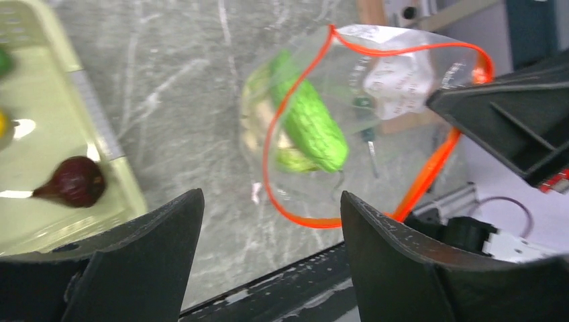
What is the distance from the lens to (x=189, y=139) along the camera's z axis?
371 mm

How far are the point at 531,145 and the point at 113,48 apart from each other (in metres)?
0.403

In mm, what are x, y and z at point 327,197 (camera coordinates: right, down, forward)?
(73, 58, 489)

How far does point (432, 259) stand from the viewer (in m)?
0.065

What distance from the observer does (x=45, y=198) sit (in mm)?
272

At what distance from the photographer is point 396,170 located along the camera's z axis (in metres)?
0.591

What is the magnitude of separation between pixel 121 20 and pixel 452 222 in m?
0.584

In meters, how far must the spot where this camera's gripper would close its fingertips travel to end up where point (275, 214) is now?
0.291

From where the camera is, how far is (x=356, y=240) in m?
0.117

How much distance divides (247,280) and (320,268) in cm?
13.0

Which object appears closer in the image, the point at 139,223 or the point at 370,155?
the point at 139,223

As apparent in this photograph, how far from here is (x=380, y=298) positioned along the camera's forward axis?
88mm

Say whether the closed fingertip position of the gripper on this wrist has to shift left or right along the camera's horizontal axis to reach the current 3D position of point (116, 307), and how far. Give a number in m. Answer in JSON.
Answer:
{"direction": "left", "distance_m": 0.036}

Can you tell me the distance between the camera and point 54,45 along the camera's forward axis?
0.763ft

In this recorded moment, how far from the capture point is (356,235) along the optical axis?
0.117m

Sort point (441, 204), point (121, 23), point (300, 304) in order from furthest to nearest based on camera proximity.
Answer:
point (441, 204)
point (300, 304)
point (121, 23)

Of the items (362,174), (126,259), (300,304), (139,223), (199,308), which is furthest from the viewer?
(362,174)

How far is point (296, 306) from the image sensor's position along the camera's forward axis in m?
0.444

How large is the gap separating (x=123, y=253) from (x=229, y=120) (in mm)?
339

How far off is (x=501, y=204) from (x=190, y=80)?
0.781m

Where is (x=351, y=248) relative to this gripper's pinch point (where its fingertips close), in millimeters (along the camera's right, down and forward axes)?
(35, 19, -26)

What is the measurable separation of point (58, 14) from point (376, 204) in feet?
1.768

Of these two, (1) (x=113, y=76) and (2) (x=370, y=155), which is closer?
(1) (x=113, y=76)

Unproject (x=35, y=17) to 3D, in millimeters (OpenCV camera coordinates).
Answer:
(-204, -120, 236)

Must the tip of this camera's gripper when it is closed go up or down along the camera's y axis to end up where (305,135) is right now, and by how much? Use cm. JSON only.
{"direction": "up", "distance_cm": 4.3}

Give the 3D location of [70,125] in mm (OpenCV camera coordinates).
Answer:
(-225, -40, 302)

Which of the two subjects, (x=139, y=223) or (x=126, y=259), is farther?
(x=139, y=223)
